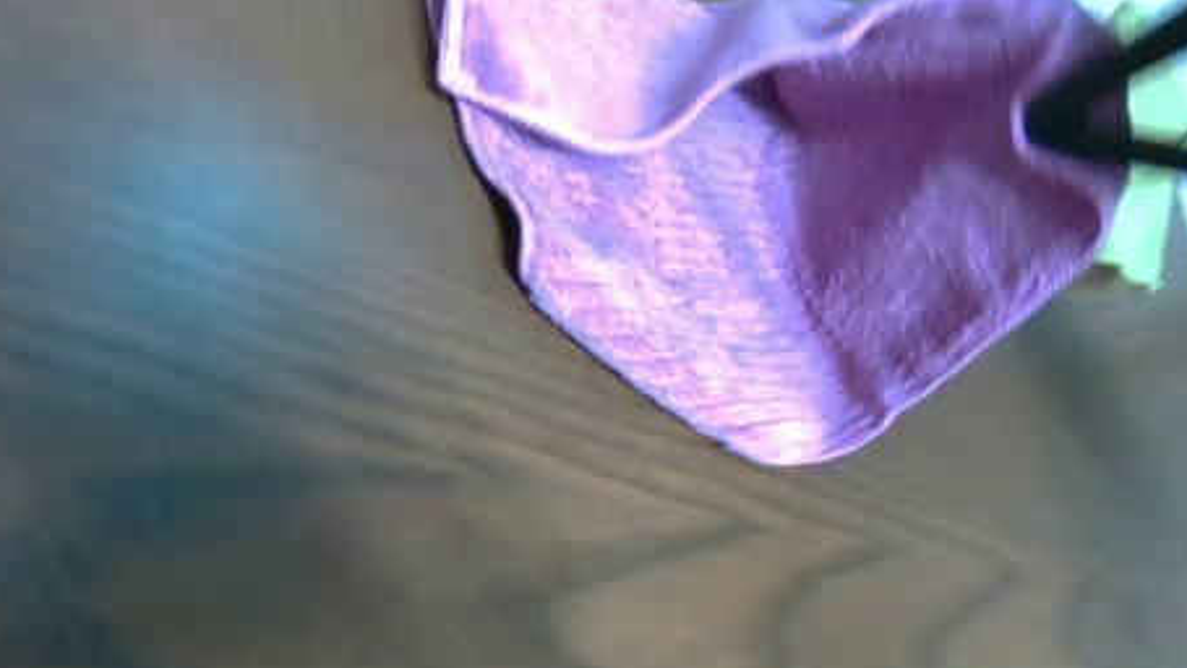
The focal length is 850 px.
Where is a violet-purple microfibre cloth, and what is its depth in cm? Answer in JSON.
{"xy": [796, 210], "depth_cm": 32.7}
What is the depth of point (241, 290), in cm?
19.7
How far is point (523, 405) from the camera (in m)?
0.242
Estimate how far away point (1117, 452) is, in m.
0.550
